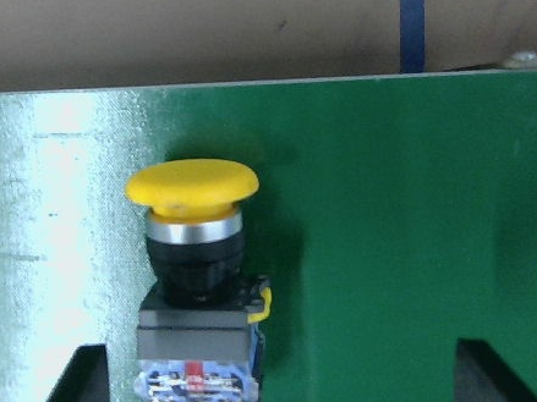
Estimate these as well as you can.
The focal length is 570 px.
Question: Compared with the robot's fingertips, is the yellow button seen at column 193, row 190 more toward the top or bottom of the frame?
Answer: The yellow button seen at column 193, row 190 is nearer the top of the frame than the robot's fingertips.

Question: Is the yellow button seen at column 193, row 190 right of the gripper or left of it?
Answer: The yellow button seen at column 193, row 190? left.

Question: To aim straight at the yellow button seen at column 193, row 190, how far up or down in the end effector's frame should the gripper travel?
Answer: Jog 4.5 cm up.

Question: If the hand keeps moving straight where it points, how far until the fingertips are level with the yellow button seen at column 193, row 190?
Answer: 1.0 cm from the fingertips.

